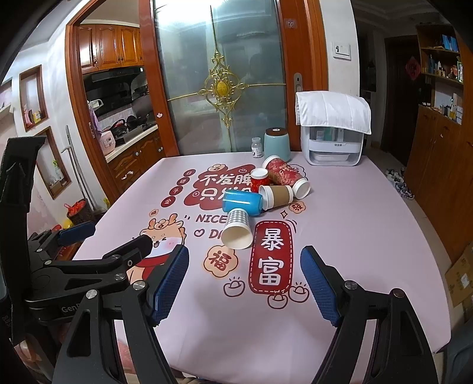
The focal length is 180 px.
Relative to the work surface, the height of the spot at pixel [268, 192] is 6.3 cm.
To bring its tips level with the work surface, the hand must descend 24.2 cm.
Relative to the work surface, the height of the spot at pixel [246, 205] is 4.3 cm.
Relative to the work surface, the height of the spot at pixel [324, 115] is 22.2 cm.
